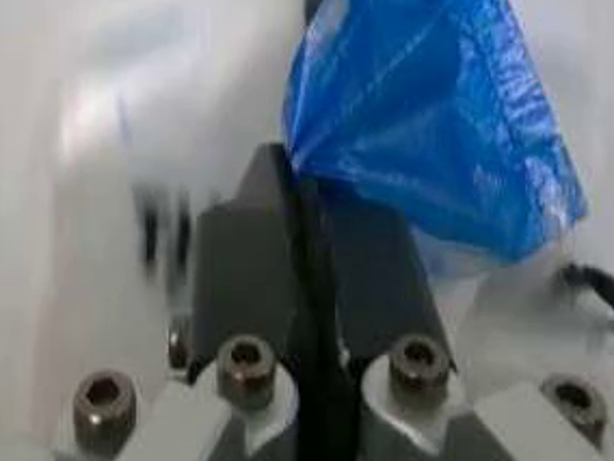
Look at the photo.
So how far away from us is point (7,230) in this picture?
[A] 670 millimeters
[B] 363 millimeters

B

From the camera's point of view, is point (221,3) more than 200 millimeters away?
[A] Yes
[B] No

A

How far is it from point (52,55) over to point (81,5)?
[A] 24 millimeters
[B] 13 millimeters

A

From this vantage point, how far off is point (68,128)?
[A] 844 millimeters
[B] 533 millimeters
[C] 213 millimeters
[D] 337 millimeters

D

What's the camera depth reading for point (109,174)?
[A] 343 millimeters
[B] 98 millimeters
[C] 52 millimeters
[D] 183 millimeters

A

